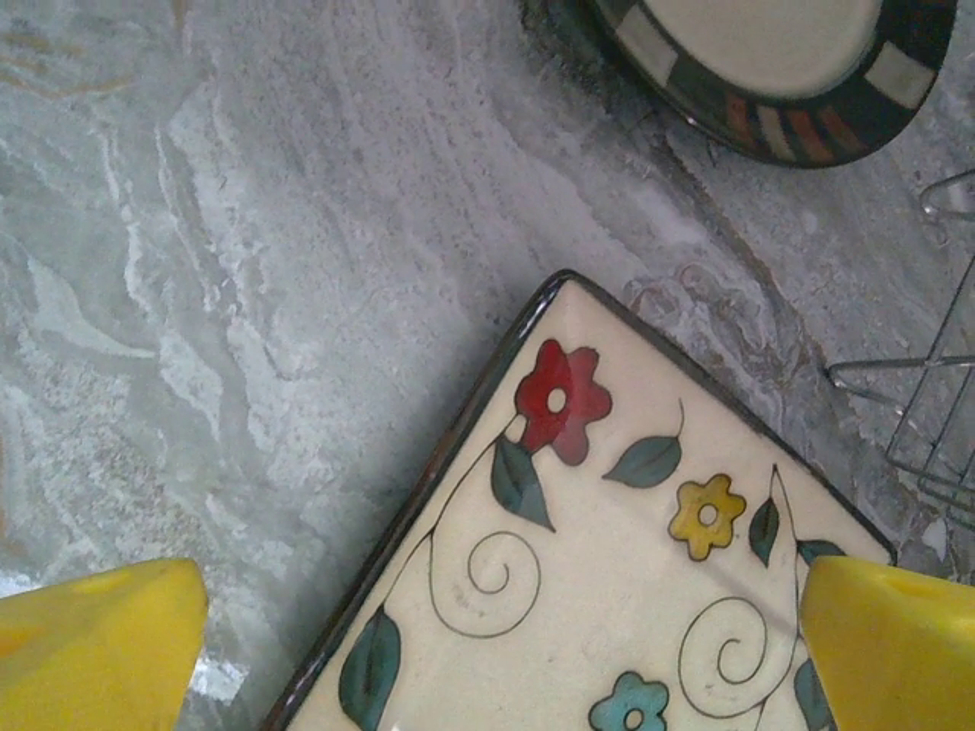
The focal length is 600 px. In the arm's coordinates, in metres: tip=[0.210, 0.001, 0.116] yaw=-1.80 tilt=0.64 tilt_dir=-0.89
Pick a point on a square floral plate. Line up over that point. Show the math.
Square floral plate: pixel (607, 536)
Going straight down, the gripper lands at: (365, 490)
Gap right in the image: about 0.085 m
Gap up in the image: about -0.020 m
Image right, in the arm's axes = (cos(yaw), sin(yaw)) = (cos(-1.80), sin(-1.80)) = (-0.227, -0.974)
Image up, in the arm's axes = (-sin(yaw), cos(yaw)) = (0.974, -0.227)
Move = gap right * image right + gap up * image up = 0.085 * (-0.227, -0.974) + (-0.020) * (0.974, -0.227) = (-0.039, -0.078) m
New position = tip + move = (0.210, 0.001) + (-0.039, -0.078) = (0.171, -0.077) m
Distance to move = sqrt((-0.039)^2 + (-0.078)^2) = 0.087 m
Lined up before moving (within 0.02 m)? 0.087 >= 0.02, so no
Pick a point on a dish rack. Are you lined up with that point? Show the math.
Dish rack: pixel (936, 414)
Going straight down, the gripper lands at: (365, 490)
Gap right in the image: about 0.295 m
Gap up in the image: about 0.018 m
Image right, in the arm's axes = (cos(yaw), sin(yaw)) = (cos(-1.80), sin(-1.80)) = (-0.227, -0.974)
Image up, in the arm's axes = (-sin(yaw), cos(yaw)) = (0.974, -0.227)
Move = gap right * image right + gap up * image up = 0.295 * (-0.227, -0.974) + 0.018 * (0.974, -0.227) = (-0.049, -0.291) m
New position = tip + move = (0.210, 0.001) + (-0.049, -0.291) = (0.161, -0.290) m
Distance to move = sqrt((-0.049)^2 + (-0.291)^2) = 0.295 m
Lined up (within 0.02 m)? 0.295 >= 0.02, so no
